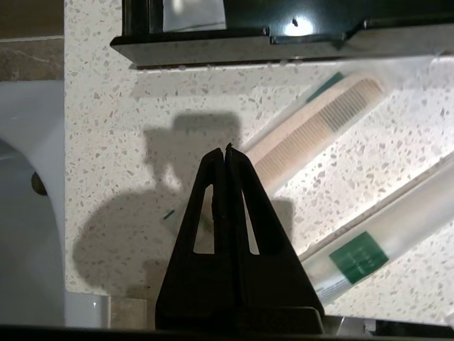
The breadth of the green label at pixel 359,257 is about 3 centimetres.
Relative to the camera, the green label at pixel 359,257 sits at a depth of 19 centimetres.
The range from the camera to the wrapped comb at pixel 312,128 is 20 centimetres.
